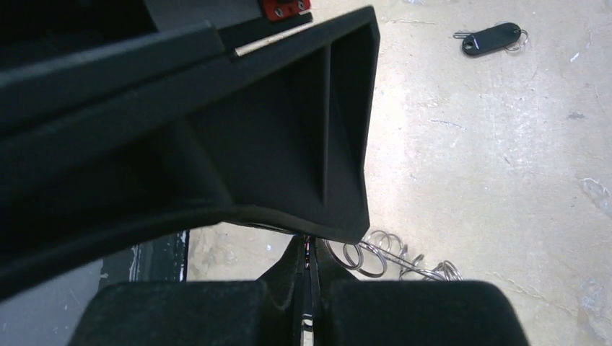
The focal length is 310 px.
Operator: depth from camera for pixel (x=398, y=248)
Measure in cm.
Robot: The depth is 27.5 centimetres.
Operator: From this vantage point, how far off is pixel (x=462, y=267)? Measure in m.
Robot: It's roughly 0.256 metres from the lens.
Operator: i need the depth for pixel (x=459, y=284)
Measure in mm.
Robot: That's 35 millimetres.
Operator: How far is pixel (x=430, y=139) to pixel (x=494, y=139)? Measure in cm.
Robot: Roughly 5.3 centimetres.
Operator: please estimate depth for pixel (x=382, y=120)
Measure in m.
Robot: Somewhere near 0.303 metres.
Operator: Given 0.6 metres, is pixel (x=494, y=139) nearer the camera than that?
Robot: Yes
